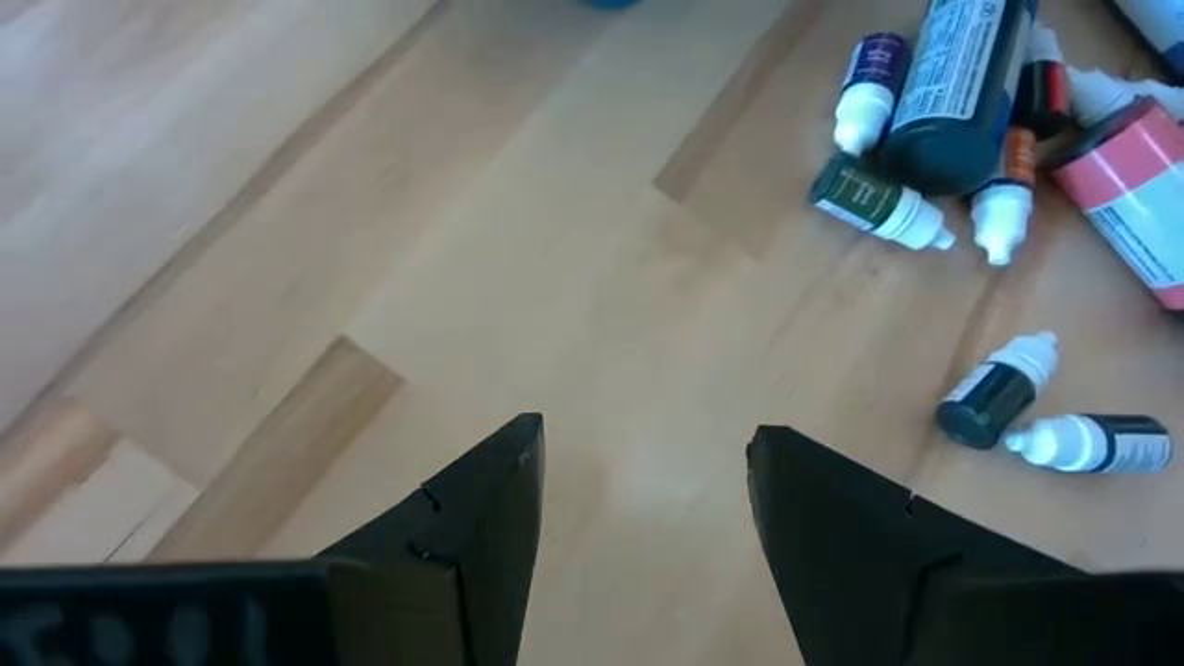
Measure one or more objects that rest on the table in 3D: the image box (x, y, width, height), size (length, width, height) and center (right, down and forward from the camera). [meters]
small dropper bottle: [934, 331, 124, 119]; [0.047, 0.019, 0.018]; [0.127, 0.016, 0.188] m
small dropper bottle: [1005, 414, 168, 60]; [0.047, 0.016, 0.019]; [0.153, 0.035, 0.187] m
small dropper bottle: [808, 152, 148, 98]; [0.048, 0.018, 0.017]; [0.094, -0.038, 0.196] m
small dropper bottle: [834, 33, 76, 124]; [0.048, 0.018, 0.018]; [0.094, -0.081, 0.207] m

